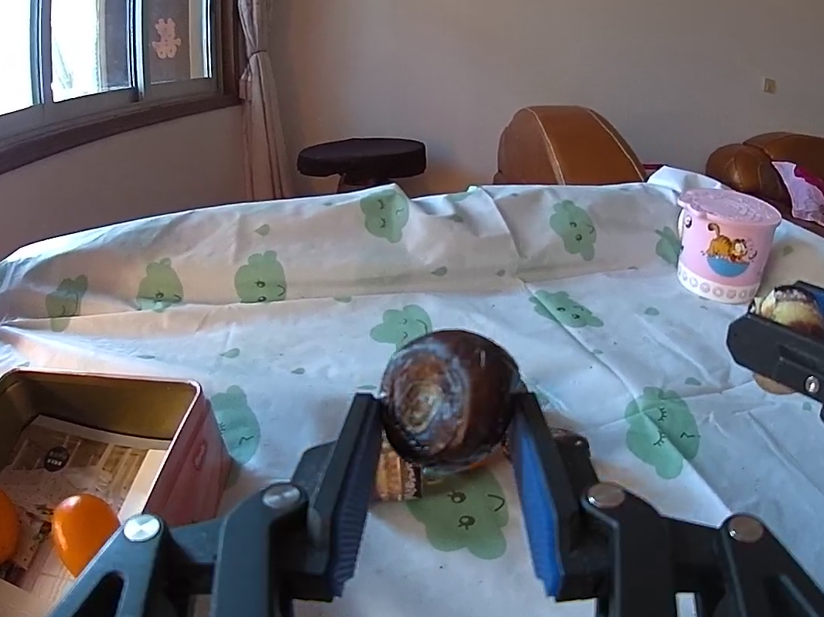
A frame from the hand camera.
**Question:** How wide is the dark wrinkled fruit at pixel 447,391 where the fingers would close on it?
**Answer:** Around 0.033 m.

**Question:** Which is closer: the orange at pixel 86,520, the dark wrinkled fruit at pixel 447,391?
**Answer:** The dark wrinkled fruit.

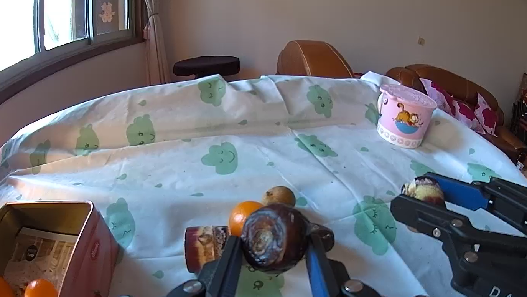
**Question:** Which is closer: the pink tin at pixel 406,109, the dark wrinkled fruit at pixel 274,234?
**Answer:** The dark wrinkled fruit.

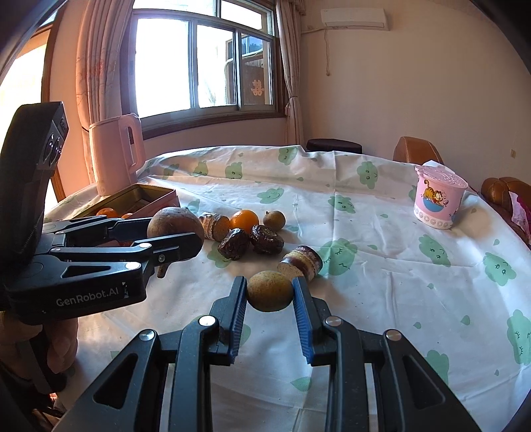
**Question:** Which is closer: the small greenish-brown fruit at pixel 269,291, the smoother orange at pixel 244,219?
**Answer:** The small greenish-brown fruit.

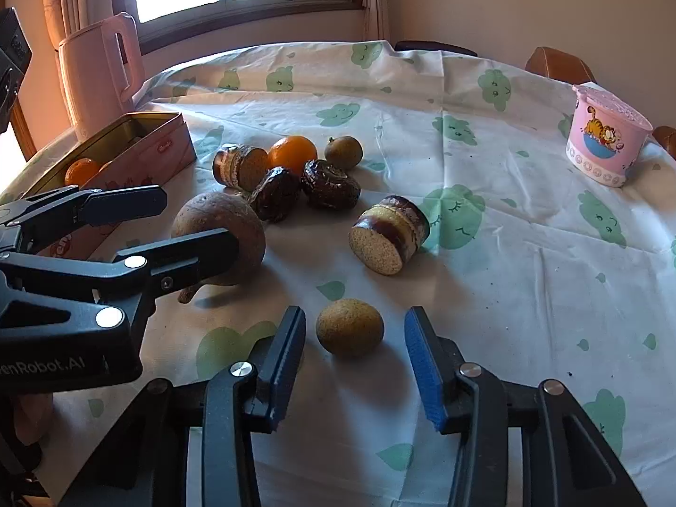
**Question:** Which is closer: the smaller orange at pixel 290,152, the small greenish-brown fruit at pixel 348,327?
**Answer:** The small greenish-brown fruit.

